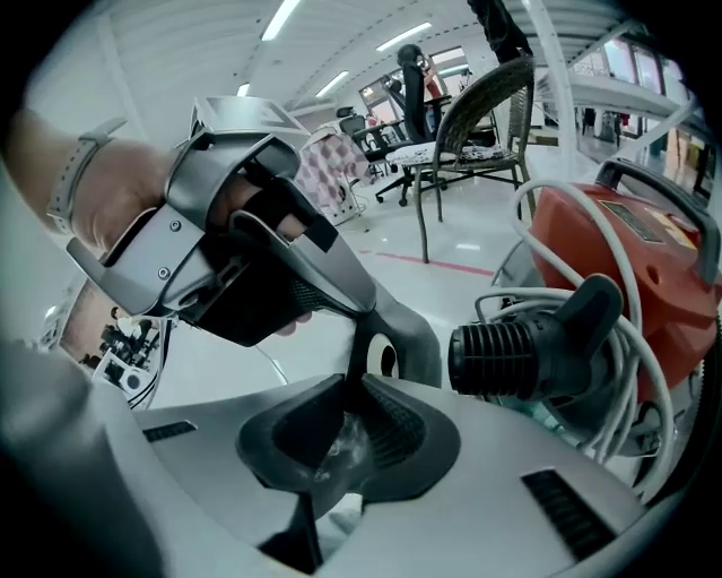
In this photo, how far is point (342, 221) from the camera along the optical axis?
1498 millimetres

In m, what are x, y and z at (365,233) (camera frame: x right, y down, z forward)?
(0.032, -0.390, 1.174)

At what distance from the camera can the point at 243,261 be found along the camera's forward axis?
0.106m

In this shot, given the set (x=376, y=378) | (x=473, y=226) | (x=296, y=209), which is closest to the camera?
(x=376, y=378)

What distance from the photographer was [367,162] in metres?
1.019

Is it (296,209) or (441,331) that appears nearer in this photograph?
(296,209)

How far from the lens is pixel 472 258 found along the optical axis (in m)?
0.623

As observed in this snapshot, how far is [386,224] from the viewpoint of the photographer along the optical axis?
114.0 cm

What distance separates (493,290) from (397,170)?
1.306m

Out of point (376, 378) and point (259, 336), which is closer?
point (376, 378)

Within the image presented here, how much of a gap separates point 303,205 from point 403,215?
1.178m

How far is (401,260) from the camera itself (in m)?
0.798

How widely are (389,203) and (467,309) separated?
125.4cm

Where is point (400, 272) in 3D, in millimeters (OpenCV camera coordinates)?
(175, -75, 747)

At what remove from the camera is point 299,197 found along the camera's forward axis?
0.104 metres

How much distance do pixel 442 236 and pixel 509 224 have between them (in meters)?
0.348

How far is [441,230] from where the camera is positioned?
84.1 cm

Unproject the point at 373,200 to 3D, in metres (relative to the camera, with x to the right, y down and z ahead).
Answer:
(0.127, -0.895, 1.626)

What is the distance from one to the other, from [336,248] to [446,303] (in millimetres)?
532

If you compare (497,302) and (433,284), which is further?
(433,284)

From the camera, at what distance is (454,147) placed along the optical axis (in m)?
0.344

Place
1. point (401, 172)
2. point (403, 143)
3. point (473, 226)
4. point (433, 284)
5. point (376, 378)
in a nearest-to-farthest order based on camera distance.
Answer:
point (376, 378), point (433, 284), point (473, 226), point (403, 143), point (401, 172)
